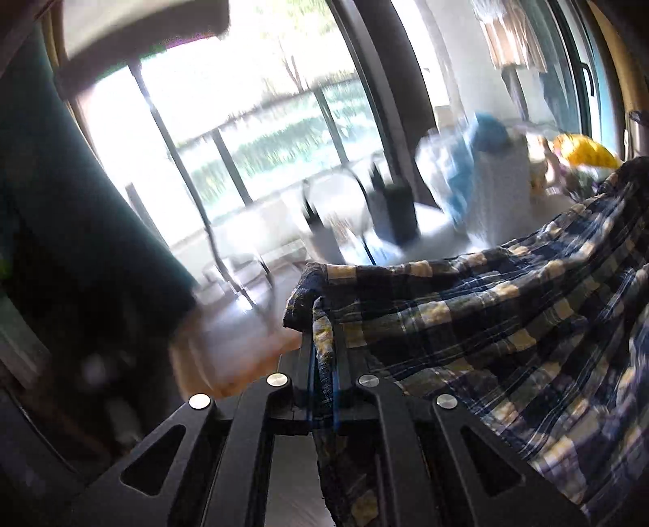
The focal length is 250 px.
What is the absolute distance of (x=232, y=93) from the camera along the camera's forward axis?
1.282m

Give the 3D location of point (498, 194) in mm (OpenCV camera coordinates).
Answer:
(189, -78, 207)

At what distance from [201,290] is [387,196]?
9.13 inches

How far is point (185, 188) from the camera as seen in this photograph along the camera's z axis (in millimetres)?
1541

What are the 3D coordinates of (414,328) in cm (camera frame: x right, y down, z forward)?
(5.1, 3.3, 12.6)

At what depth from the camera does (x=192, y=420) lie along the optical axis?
5.2cm

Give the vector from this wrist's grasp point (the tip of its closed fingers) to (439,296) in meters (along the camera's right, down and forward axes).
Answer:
(0.072, -0.017, 0.008)

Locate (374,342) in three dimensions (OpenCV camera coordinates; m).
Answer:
(0.028, 0.040, 0.125)

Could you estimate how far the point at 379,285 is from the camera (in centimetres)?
14.3

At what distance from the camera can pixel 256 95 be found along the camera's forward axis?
1.340 meters

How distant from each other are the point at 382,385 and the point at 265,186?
1.815 metres

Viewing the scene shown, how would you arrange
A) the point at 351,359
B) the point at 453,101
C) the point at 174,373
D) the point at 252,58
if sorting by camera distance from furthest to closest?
the point at 453,101, the point at 252,58, the point at 174,373, the point at 351,359

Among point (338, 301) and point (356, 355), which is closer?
point (356, 355)

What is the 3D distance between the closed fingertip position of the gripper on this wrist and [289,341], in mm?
60

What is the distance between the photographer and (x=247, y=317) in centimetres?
20.9

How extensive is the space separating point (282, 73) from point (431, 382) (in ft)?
6.112

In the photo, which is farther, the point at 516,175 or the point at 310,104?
the point at 310,104

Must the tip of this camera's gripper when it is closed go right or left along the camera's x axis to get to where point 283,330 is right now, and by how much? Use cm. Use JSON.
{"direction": "left", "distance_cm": 2.9}

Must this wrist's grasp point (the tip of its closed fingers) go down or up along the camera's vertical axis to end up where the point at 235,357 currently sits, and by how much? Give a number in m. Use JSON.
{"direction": "down", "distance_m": 0.036}

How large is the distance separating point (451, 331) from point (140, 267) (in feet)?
0.876

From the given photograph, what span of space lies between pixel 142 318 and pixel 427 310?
0.239 m

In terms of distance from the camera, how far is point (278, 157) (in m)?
1.626

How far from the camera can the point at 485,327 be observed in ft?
0.386

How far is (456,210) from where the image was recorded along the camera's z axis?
0.267 m

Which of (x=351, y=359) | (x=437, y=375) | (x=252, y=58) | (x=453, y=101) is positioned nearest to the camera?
(x=351, y=359)

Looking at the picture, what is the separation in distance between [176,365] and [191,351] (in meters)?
0.021
